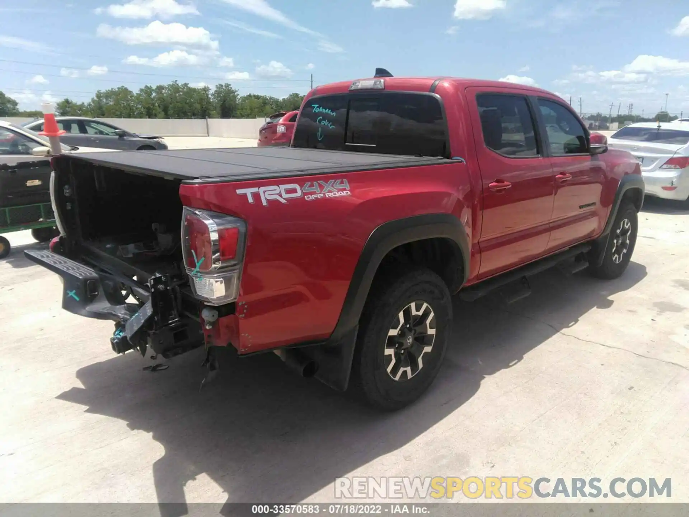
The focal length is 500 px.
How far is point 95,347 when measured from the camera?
4102 mm

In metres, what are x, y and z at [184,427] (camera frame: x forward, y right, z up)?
(3.08, -0.99, -1.05)

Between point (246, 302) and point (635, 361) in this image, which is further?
point (635, 361)

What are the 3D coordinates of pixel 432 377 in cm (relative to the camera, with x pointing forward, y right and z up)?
(342, 61, -82)

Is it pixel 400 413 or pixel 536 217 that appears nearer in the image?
pixel 400 413

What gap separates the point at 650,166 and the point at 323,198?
9.57 metres

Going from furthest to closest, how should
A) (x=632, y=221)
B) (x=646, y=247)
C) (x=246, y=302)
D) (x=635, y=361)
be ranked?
(x=646, y=247)
(x=632, y=221)
(x=635, y=361)
(x=246, y=302)

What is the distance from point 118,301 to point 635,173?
5.44 m

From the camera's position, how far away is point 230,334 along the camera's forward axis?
2.37 metres

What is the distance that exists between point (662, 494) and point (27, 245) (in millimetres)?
8034

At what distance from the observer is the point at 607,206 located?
16.9ft

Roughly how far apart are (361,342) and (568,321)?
2.73m

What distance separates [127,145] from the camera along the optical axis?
13703 millimetres

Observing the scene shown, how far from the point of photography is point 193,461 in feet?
9.14

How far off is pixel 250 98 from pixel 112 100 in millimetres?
18176

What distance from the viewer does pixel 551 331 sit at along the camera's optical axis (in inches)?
179

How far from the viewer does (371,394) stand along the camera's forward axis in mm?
3020

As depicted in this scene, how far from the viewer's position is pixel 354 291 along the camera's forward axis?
2.69m

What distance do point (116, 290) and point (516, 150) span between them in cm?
305

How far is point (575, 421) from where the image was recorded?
3.20 m

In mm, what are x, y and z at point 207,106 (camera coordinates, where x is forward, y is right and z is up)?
(65250, -18027, 19959)

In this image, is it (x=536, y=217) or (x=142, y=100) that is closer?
(x=536, y=217)

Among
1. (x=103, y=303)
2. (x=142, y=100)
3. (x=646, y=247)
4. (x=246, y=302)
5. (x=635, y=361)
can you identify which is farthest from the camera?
(x=142, y=100)
